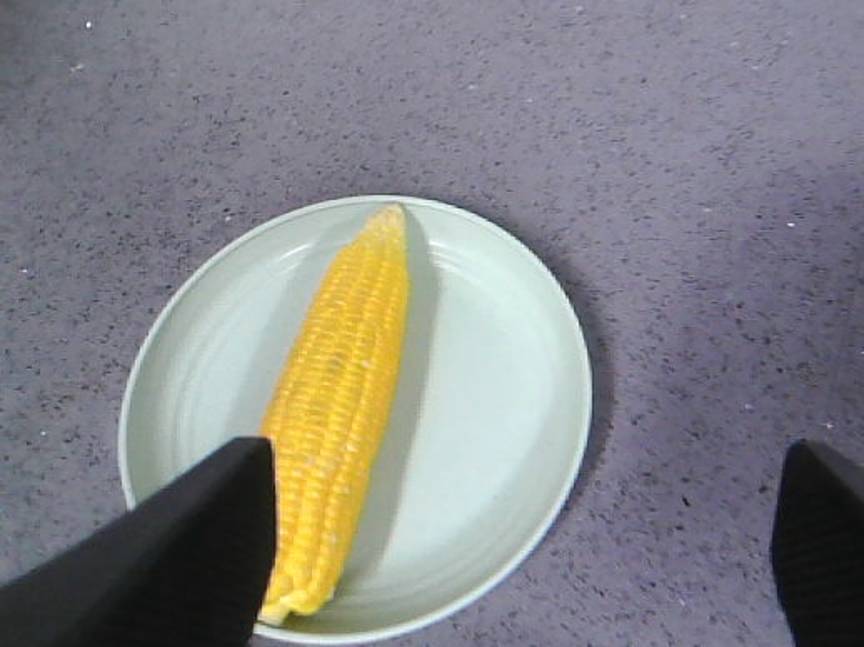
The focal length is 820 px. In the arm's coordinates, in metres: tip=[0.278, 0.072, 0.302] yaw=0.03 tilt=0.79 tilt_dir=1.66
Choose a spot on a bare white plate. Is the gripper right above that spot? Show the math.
Bare white plate: at (484, 446)
Going straight down, the gripper lands at: (553, 604)
Offset right in the image ≈ -0.030 m
Offset up in the image ≈ 0.063 m
Image right, in the arm's axes = (cos(yaw), sin(yaw)) = (cos(0.03), sin(0.03)) = (1.000, 0.030)
Image up, in the arm's axes = (-sin(yaw), cos(yaw)) = (-0.030, 1.000)
Move = offset right · image right + offset up · image up = -0.030 · (1.000, 0.030) + 0.063 · (-0.030, 1.000) = (-0.032, 0.062) m
Target = tip + move = (0.278, 0.072) + (-0.032, 0.062) = (0.246, 0.134) m
Length of the move = √((-0.032)² + 0.062²) = 0.070 m
Lined up (within 0.02 m)? 0.070 ≥ 0.02, so no
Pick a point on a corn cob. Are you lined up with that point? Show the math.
Corn cob: at (327, 412)
Going straight down, the gripper lands at: (553, 604)
Offset right in the image ≈ -0.087 m
Offset up in the image ≈ 0.066 m
Image right, in the arm's axes = (cos(yaw), sin(yaw)) = (cos(0.03), sin(0.03)) = (1.000, 0.030)
Image up, in the arm's axes = (-sin(yaw), cos(yaw)) = (-0.030, 1.000)
Move = offset right · image right + offset up · image up = -0.087 · (1.000, 0.030) + 0.066 · (-0.030, 1.000) = (-0.089, 0.063) m
Target = tip + move = (0.278, 0.072) + (-0.089, 0.063) = (0.189, 0.135) m
Length of the move = √((-0.089)² + 0.063²) = 0.109 m
Lined up (within 0.02 m)? 0.109 ≥ 0.02, so no
